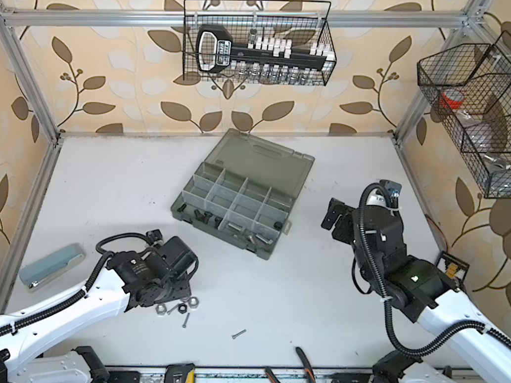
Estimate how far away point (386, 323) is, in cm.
52.4
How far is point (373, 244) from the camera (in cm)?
57.1
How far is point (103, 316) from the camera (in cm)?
52.2
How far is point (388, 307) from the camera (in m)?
0.533
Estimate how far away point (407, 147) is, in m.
1.254
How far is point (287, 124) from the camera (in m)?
1.227
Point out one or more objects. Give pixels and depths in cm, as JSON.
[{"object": "yellow black tape measure", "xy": [177, 376], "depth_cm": 74.7}, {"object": "grey plastic organizer box", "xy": [243, 191], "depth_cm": 106.9}]
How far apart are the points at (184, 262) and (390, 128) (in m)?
0.957
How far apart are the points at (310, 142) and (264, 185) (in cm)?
28.5
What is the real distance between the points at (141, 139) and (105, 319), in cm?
76.2
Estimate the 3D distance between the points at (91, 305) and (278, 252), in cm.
57.3
